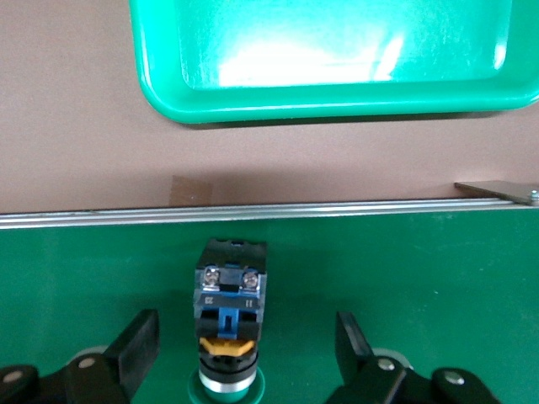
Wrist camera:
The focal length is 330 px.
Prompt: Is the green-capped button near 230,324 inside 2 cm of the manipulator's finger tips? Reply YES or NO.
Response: NO.

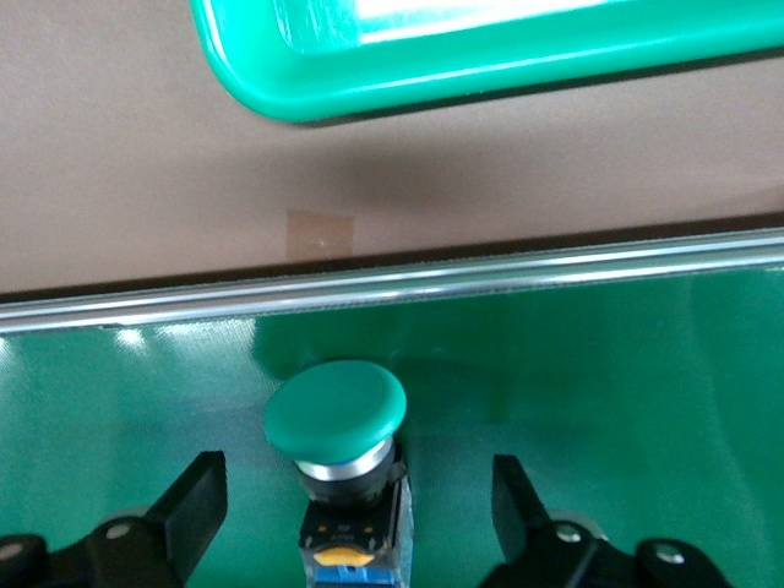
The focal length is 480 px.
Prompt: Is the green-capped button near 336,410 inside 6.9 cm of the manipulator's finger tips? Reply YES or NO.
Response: YES.

